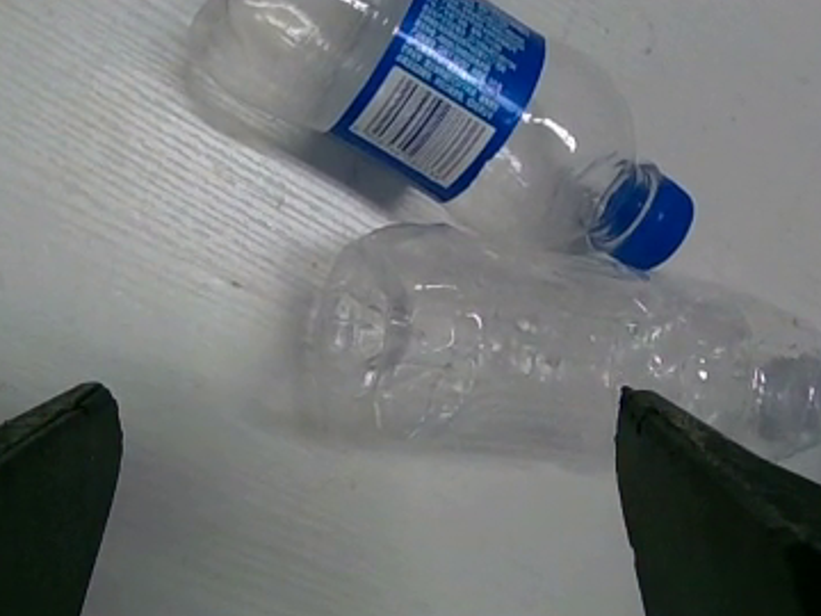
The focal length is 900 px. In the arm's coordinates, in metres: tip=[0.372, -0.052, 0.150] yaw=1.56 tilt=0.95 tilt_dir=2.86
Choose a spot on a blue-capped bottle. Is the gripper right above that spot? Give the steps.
Blue-capped bottle: at (329, 30)
Spot straight below the gripper: (225, 369)
Gap right in the image: about 0.016 m
Gap up in the image: about 0.090 m
Image right, in the arm's axes = (cos(yaw), sin(yaw)) = (cos(1.56), sin(1.56)) = (0.011, 1.000)
Image up, in the arm's axes = (-sin(yaw), cos(yaw)) = (-1.000, 0.011)
Move = gap right * image right + gap up * image up = 0.016 * (0.011, 1.000) + 0.090 * (-1.000, 0.011) = (-0.090, 0.017) m
Target = tip + move = (0.372, -0.052) + (-0.090, 0.017) = (0.282, -0.035) m
Length of the move = sqrt((-0.090)^2 + 0.017^2) = 0.092 m
Lined up (within 0.02 m)? 0.092 >= 0.02, so no
